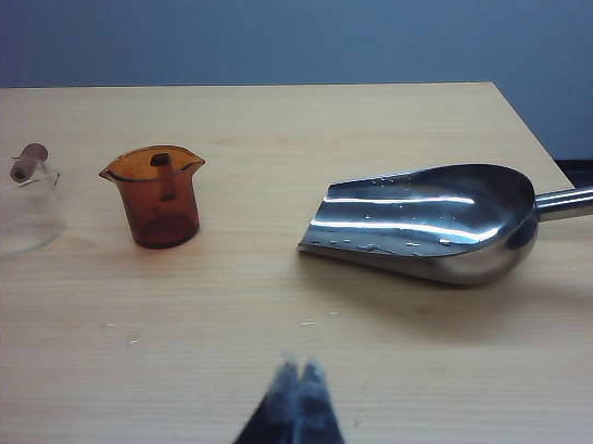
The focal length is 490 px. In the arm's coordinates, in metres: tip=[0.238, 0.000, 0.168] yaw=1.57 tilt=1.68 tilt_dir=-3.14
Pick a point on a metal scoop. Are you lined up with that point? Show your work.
Metal scoop: at (427, 222)
Spot straight below the gripper: below the picture
Offset right in the picture ≈ 0.062 m
Offset up in the picture ≈ 0.256 m
Picture right, in the arm's axes = (cos(yaw), sin(yaw)) = (cos(1.57), sin(1.57)) = (0.001, 1.000)
Picture up, in the arm's axes = (-sin(yaw), cos(yaw)) = (-1.000, 0.001)
Move = offset right × picture right + offset up × picture up = 0.062 × (0.001, 1.000) + 0.256 × (-1.000, 0.001) = (-0.256, 0.062) m
Target = tip + move = (0.238, 0.000) + (-0.256, 0.062) = (-0.018, 0.062) m
Distance to move = √((-0.256)² + 0.062²) = 0.263 m
Lined up (within 0.02 m)? 0.263 ≥ 0.02, so no
